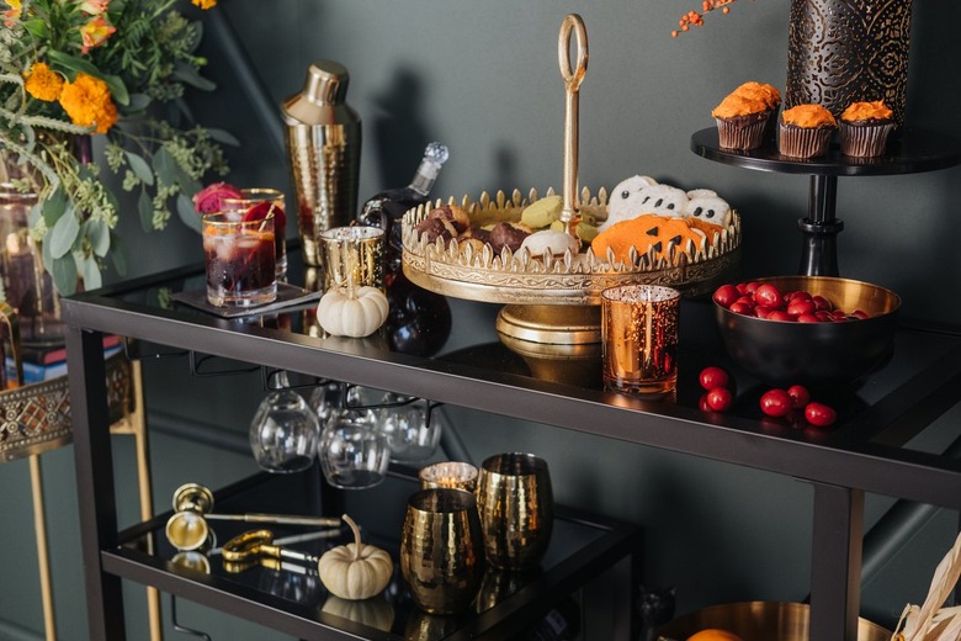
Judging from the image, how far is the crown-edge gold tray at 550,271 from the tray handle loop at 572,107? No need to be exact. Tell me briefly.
Approximately 0.2 metres.
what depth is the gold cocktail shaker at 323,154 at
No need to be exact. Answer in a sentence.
The gold cocktail shaker at 323,154 sits about 2.1 metres away.
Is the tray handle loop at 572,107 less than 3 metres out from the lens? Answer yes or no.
Yes.
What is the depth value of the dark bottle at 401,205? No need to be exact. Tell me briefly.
Close to 2.0 metres.
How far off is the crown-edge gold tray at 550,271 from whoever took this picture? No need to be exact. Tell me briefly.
Around 1.7 metres.
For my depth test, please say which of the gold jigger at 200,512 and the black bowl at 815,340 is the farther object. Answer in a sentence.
It's the gold jigger.
